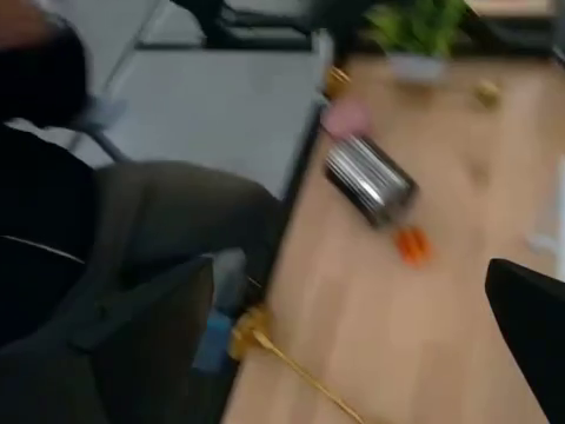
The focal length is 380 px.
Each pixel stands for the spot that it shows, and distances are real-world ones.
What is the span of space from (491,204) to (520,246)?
5.9 cm

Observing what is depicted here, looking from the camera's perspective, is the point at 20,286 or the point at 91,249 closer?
the point at 20,286

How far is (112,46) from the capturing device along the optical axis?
242.9 cm

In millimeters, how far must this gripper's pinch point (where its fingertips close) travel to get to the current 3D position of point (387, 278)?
347

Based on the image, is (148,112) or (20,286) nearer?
(20,286)

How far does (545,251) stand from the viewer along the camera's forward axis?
0.39 meters

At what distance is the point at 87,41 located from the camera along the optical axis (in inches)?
99.73

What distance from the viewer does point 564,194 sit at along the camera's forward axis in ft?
0.87

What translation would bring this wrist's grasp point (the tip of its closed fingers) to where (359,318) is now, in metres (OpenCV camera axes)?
(0.067, 0.102, 0.318)

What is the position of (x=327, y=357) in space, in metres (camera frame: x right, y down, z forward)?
(0.051, 0.160, 0.419)

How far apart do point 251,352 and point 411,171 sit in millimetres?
299

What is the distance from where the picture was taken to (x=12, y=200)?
26.23 inches

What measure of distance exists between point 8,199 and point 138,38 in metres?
2.05

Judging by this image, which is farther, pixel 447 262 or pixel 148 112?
pixel 148 112

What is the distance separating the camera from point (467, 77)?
520mm

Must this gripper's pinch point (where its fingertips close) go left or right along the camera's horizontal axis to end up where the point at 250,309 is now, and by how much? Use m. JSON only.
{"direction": "left", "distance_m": 0.055}

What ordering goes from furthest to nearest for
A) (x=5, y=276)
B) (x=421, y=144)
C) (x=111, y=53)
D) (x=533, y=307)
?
(x=111, y=53), (x=5, y=276), (x=421, y=144), (x=533, y=307)

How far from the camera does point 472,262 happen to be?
1.347 feet

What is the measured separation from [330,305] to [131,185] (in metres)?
0.56

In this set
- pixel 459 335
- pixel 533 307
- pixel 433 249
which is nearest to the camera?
pixel 533 307

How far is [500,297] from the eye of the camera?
3.77 inches

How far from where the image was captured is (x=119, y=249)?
31.60 inches

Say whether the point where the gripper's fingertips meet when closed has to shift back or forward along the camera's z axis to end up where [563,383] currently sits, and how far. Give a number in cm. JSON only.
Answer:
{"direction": "back", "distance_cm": 3.4}

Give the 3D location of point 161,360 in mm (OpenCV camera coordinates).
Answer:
(-24, 31, 81)

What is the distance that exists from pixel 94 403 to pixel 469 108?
54.7 centimetres

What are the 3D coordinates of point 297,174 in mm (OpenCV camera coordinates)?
(22, -53, 541)

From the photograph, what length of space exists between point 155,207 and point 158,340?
0.77 meters
